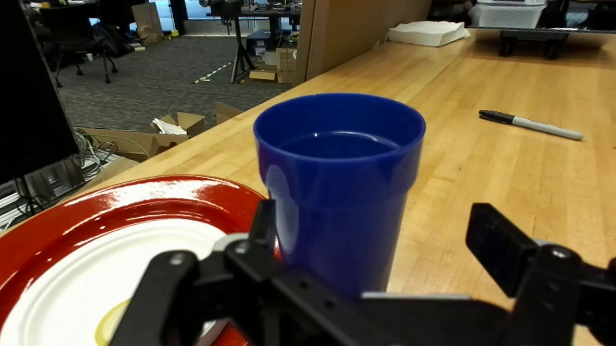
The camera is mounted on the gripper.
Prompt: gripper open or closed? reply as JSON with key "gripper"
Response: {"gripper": "open"}

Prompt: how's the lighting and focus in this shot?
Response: well lit, mostly sharp, gripper a bit blurry

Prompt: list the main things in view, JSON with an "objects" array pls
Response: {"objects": ["blue cup", "red plate", "white plate", "marker", "wooden table", "cardboard boxes", "cables", "chair", "gripper"]}

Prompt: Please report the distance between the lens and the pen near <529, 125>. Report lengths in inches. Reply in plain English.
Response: About 20.6 inches.

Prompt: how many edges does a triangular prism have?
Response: 9 edges

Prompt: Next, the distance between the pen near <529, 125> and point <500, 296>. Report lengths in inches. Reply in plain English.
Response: My estimate is 14.0 inches.

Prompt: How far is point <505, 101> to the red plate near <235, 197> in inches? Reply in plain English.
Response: They're about 21.1 inches apart.

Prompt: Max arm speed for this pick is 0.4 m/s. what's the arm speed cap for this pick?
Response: The arm speed is capped at 0.4 m/s.

